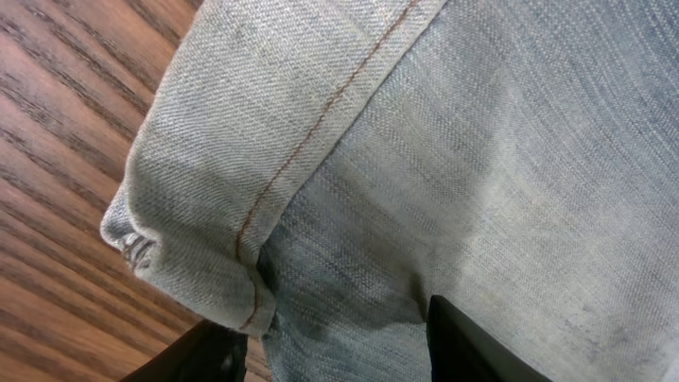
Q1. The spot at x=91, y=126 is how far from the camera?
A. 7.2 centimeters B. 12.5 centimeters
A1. A.

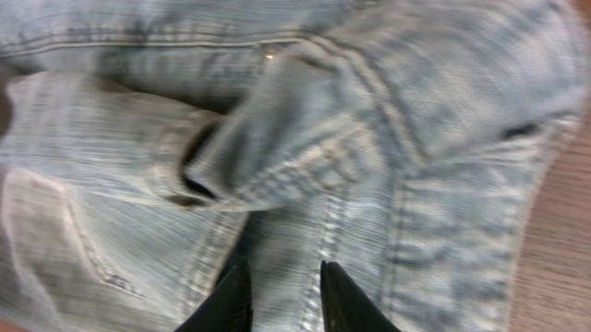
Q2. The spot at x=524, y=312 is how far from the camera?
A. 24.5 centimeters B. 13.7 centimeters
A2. B.

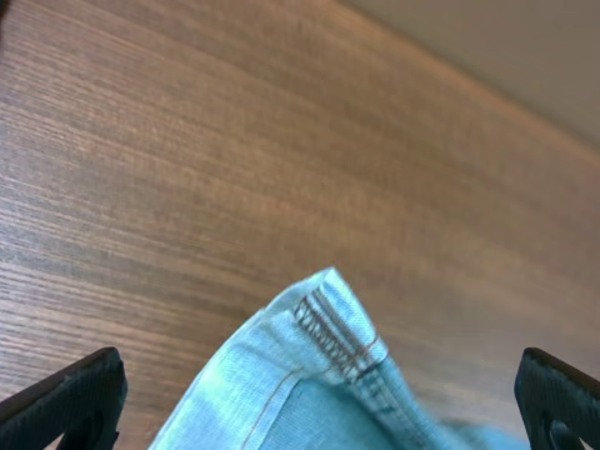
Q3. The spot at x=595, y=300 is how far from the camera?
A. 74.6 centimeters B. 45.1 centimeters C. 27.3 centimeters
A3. C.

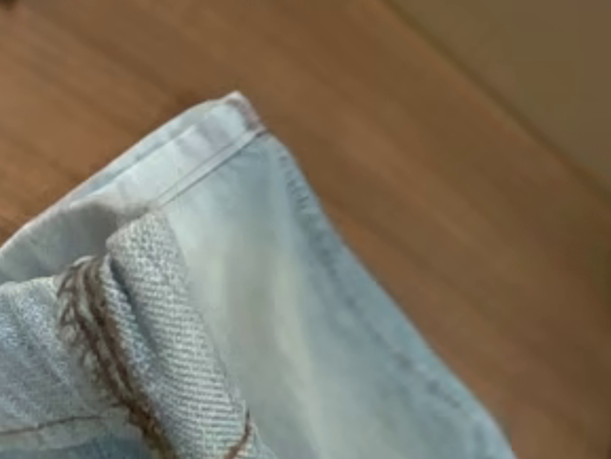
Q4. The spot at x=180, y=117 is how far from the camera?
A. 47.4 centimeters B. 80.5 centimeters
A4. A.

